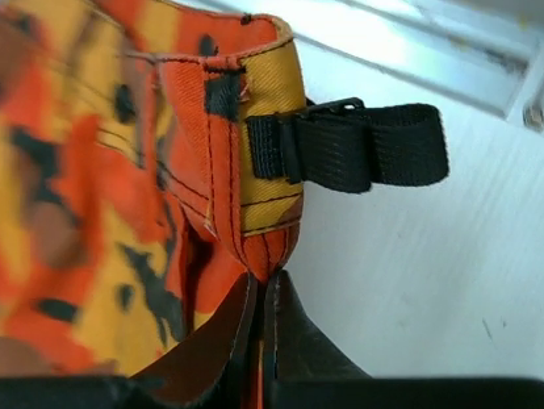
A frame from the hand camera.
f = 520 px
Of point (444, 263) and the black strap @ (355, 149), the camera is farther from point (444, 263).
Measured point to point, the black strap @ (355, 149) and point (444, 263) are 18.1 centimeters apart.
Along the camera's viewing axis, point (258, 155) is 11.7 centimeters out.
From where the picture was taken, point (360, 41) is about 29.6 centimeters away.
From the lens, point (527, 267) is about 25.2 centimeters away.
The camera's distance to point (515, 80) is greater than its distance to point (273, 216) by 14.3 centimeters.
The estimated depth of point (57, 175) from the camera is 32.5 centimeters.
